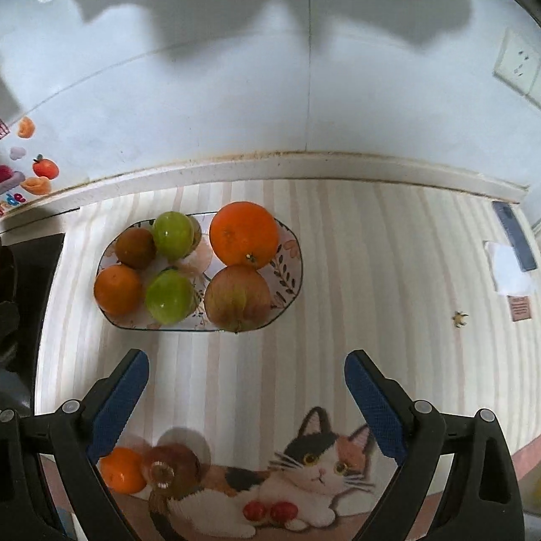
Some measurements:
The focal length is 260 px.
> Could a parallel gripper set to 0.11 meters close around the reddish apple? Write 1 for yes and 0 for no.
1
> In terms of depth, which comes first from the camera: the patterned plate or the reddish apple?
the reddish apple
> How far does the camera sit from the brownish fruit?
0.204 meters
